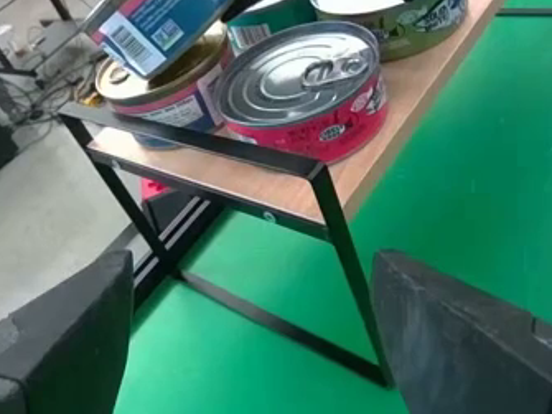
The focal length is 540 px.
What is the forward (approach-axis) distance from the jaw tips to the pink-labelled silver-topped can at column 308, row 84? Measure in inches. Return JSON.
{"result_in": 6}

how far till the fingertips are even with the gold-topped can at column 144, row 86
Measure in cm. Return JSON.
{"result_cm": 20}

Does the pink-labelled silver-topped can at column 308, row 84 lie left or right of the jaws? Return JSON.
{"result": "right"}

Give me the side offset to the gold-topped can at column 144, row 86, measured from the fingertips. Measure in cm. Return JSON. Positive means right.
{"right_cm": -5}

